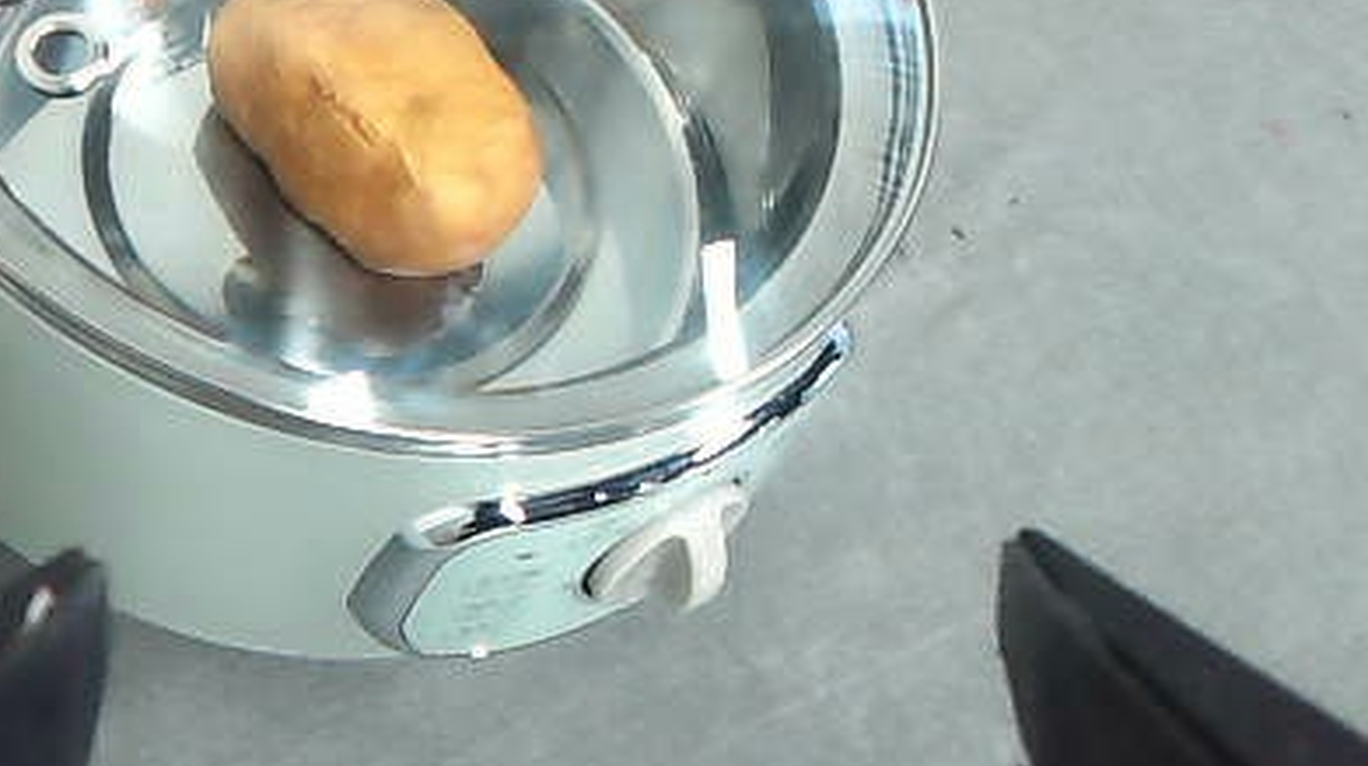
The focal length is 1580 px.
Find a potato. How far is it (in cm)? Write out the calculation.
Pixel: (358, 82)
Edges: (286, 198), (464, 20)
Size in the image = sqrt((464 - 286)^2 + (198 - 20)^2) = 252 px
True size ≈ 6.2 cm
Distance from the camera = focal length * true size / size in the image = 1580 * 6.2 / 252 = 38.9 cm
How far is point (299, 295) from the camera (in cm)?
41.1
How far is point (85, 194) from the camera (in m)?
0.395
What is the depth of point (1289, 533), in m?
0.504
